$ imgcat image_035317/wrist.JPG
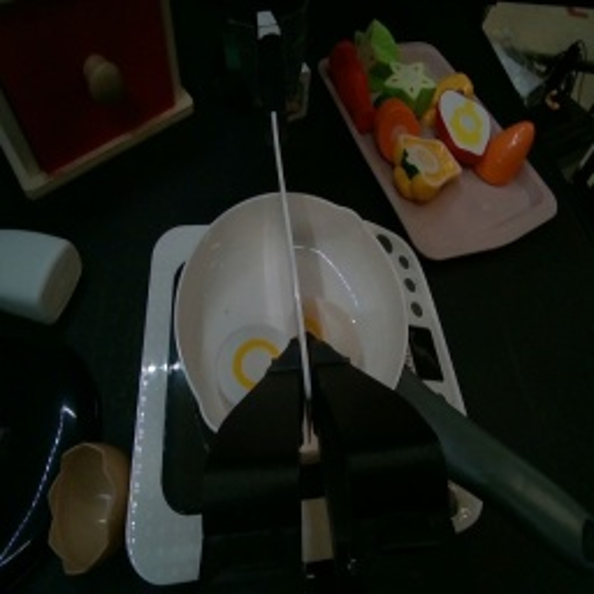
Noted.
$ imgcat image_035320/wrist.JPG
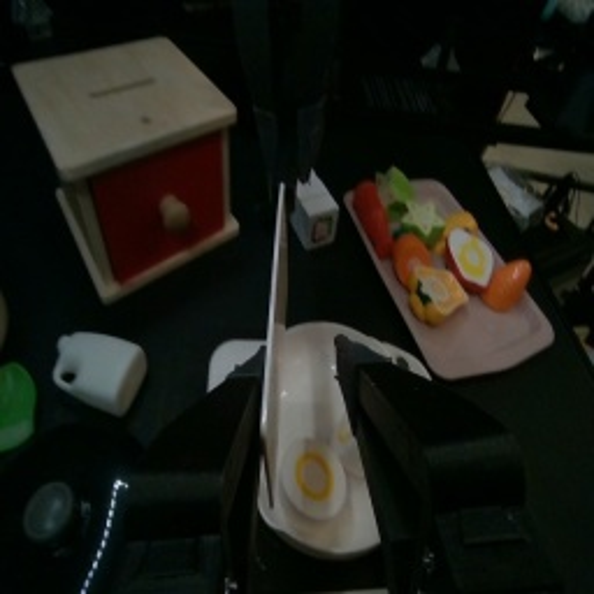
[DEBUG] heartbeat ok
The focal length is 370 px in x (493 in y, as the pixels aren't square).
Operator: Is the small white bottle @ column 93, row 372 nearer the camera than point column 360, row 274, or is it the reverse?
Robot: The small white bottle @ column 93, row 372
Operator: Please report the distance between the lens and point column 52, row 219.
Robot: 43.3 centimetres
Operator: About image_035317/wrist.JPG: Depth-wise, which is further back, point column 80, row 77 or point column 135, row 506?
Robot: Point column 80, row 77
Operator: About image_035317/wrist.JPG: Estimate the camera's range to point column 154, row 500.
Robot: 18.6 centimetres
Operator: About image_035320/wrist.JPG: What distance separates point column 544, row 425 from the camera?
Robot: 33.9 centimetres
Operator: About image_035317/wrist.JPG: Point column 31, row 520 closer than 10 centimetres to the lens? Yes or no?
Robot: No
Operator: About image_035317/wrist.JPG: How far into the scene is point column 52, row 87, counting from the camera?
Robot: 26.9 centimetres
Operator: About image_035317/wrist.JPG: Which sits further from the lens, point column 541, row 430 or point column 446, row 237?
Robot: Point column 446, row 237
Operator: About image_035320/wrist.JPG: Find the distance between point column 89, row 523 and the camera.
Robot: 25.7 centimetres
